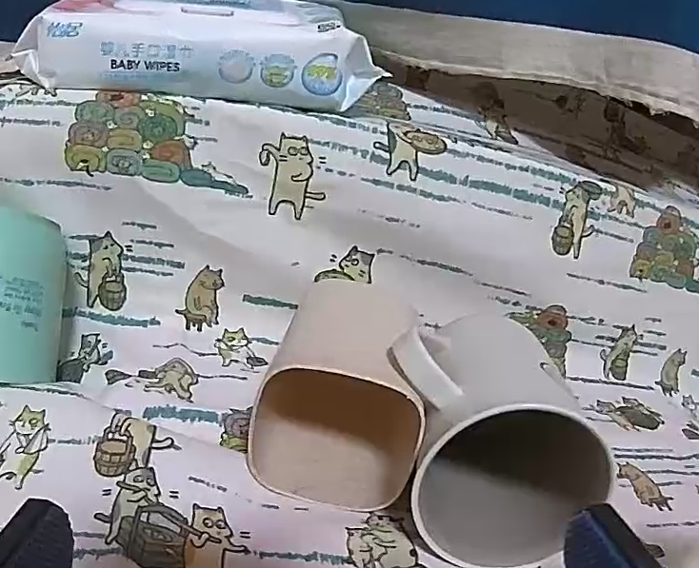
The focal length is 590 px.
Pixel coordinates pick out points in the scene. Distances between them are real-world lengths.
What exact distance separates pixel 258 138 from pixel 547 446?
0.231 metres

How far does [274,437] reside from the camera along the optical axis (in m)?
0.257

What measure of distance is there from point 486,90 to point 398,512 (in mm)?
393

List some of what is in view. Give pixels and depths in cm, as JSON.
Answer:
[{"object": "grey mug", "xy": [509, 453], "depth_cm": 28.4}, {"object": "beige square cup", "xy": [337, 405], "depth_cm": 28.0}]

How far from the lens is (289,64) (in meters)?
0.319

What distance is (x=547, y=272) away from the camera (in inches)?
15.66

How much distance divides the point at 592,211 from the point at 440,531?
0.856 feet

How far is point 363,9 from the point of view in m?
0.396

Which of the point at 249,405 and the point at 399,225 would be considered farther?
the point at 399,225

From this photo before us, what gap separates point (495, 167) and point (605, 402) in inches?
7.56

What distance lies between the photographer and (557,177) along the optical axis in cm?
37.9

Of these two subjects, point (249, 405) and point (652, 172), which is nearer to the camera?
point (249, 405)

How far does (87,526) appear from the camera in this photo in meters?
0.193

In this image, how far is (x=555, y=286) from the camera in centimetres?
40.4

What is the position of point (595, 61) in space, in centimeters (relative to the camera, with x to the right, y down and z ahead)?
(17.6, -16.2, 37.3)

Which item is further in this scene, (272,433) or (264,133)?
(264,133)

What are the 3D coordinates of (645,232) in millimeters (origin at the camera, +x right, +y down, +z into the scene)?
(225, -43, 405)

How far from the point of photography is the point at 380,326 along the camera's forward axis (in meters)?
0.260
